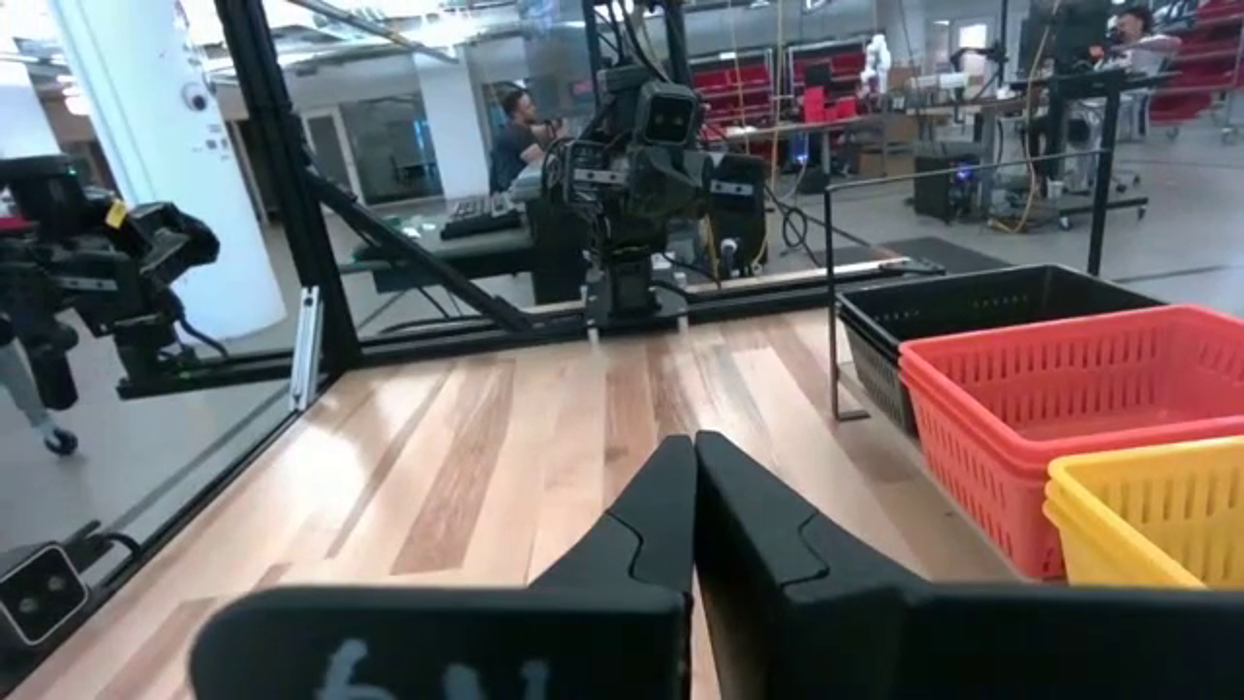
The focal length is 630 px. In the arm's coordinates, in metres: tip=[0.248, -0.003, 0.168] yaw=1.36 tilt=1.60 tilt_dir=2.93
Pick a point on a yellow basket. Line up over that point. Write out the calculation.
Yellow basket: pixel (1141, 504)
Spot straight below the gripper: below the image
Offset right in the image ≈ 0.152 m
Offset up in the image ≈ 0.087 m
Image right, in the arm's axes = (cos(yaw), sin(yaw)) = (cos(1.36), sin(1.36)) = (0.209, 0.978)
Image up, in the arm's axes = (-sin(yaw), cos(yaw)) = (-0.978, 0.209)
Move = offset right * image right + offset up * image up = 0.152 * (0.209, 0.978) + 0.087 * (-0.978, 0.209) = (-0.053, 0.167) m
New position = tip + move = (0.248, -0.003) + (-0.053, 0.167) = (0.195, 0.164) m
Length of the move = sqrt((-0.053)^2 + 0.167^2) = 0.175 m
Lined up before the move (within 0.02 m)? 0.175 >= 0.02, so no
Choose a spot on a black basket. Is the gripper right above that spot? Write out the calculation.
Black basket: pixel (1017, 288)
Spot straight below the gripper: below the image
Offset right in the image ≈ 0.252 m
Offset up in the image ≈ 0.336 m
Image right, in the arm's axes = (cos(yaw), sin(yaw)) = (cos(1.36), sin(1.36)) = (0.209, 0.978)
Image up, in the arm's axes = (-sin(yaw), cos(yaw)) = (-0.978, 0.209)
Move = offset right * image right + offset up * image up = 0.252 * (0.209, 0.978) + 0.336 * (-0.978, 0.209) = (-0.276, 0.317) m
New position = tip + move = (0.248, -0.003) + (-0.276, 0.317) = (-0.028, 0.314) m
Length of the move = sqrt((-0.276)^2 + 0.317^2) = 0.420 m
Lined up (within 0.02 m)? 0.420 >= 0.02, so no
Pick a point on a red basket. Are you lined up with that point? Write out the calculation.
Red basket: pixel (1038, 391)
Spot straight below the gripper: below the image
Offset right in the image ≈ 0.193 m
Offset up in the image ≈ 0.211 m
Image right, in the arm's axes = (cos(yaw), sin(yaw)) = (cos(1.36), sin(1.36)) = (0.209, 0.978)
Image up, in the arm's axes = (-sin(yaw), cos(yaw)) = (-0.978, 0.209)
Move = offset right * image right + offset up * image up = 0.193 * (0.209, 0.978) + 0.211 * (-0.978, 0.209) = (-0.166, 0.233) m
New position = tip + move = (0.248, -0.003) + (-0.166, 0.233) = (0.082, 0.230) m
Length of the move = sqrt((-0.166)^2 + 0.233^2) = 0.286 m
Lined up (within 0.02 m)? 0.286 >= 0.02, so no
